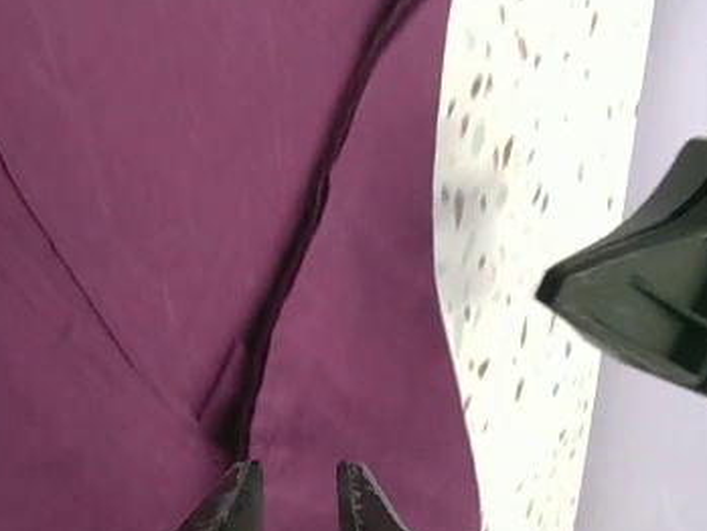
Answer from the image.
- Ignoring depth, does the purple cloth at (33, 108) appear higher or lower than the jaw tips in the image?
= higher
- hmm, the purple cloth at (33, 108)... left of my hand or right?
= left
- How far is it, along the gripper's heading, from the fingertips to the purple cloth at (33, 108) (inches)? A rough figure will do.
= 3
